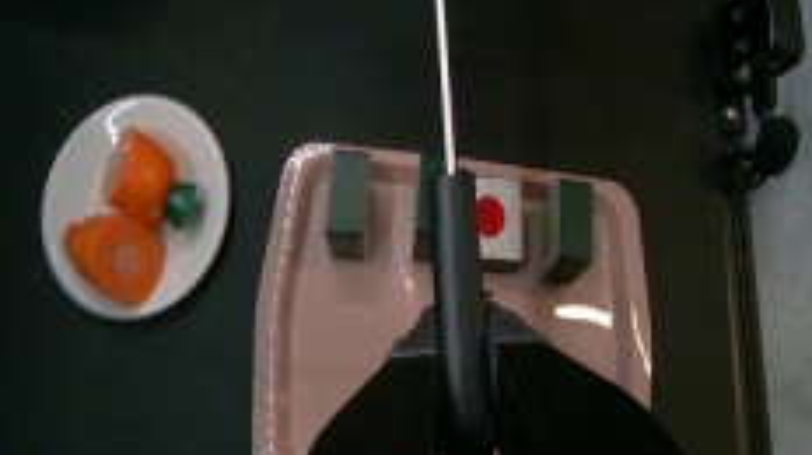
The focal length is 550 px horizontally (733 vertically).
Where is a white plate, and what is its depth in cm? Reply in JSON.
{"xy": [71, 190], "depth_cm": 29.7}
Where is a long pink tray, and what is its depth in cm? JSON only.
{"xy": [323, 323], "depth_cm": 30.1}
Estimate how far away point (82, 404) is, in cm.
28.4
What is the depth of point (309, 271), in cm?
30.6
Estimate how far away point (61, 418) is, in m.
0.281
